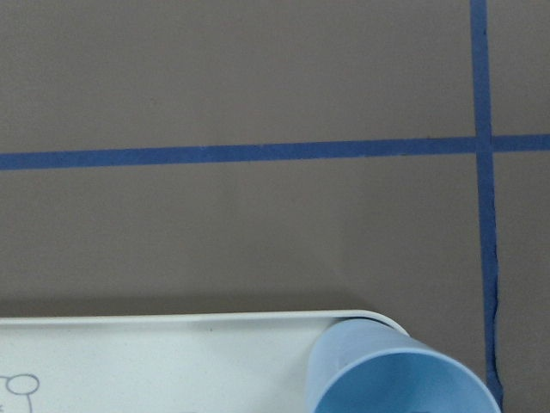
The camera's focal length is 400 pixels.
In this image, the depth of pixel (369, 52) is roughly 24 cm.
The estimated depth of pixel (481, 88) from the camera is 24 cm.
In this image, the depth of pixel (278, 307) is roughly 23 cm.
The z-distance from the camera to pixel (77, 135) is 24 cm.
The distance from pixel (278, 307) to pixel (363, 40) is 17 cm.
